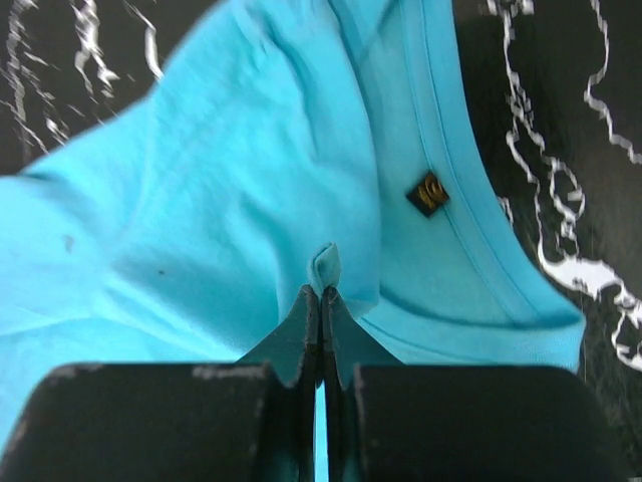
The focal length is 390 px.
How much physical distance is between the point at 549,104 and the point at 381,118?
72 mm

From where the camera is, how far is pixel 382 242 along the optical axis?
0.637ft

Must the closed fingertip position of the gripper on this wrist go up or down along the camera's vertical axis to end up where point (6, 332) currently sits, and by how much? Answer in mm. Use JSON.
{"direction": "down", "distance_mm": 46}

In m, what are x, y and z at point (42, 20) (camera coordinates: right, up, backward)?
(-0.183, 0.145, -0.251)

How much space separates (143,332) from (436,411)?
0.26 metres

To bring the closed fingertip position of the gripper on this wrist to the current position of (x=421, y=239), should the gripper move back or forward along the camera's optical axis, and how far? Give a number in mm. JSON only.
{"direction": "forward", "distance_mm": 39}

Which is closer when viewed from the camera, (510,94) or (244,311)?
(510,94)

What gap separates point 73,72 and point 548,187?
0.28 meters

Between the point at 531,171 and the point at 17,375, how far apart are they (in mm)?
373

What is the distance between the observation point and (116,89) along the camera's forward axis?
0.783ft

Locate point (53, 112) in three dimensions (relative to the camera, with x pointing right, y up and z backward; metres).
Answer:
(-0.180, 0.088, -0.257)

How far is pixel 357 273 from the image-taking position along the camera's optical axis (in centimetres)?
18.6

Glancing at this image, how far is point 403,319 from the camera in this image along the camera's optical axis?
7.61 inches

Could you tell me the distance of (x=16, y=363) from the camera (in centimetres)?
29.6

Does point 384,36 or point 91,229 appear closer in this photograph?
point 384,36

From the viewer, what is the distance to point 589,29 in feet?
0.52

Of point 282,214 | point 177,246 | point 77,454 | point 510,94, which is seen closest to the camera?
point 77,454

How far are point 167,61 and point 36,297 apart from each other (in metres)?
0.18

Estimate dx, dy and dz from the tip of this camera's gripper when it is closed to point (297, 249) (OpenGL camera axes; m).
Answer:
(-0.012, 0.017, -0.048)

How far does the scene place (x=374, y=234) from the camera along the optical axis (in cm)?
18.4

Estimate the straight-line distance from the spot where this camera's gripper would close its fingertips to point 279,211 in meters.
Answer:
0.07

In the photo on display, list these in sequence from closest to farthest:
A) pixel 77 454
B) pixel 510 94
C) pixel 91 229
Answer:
pixel 77 454
pixel 510 94
pixel 91 229

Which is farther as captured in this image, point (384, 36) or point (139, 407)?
point (384, 36)

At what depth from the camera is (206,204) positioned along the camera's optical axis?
21.3cm

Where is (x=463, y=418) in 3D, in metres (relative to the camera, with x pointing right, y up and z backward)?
(0.011, -0.014, -0.031)

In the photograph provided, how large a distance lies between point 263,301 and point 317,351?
0.12 m

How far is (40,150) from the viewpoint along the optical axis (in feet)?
0.87
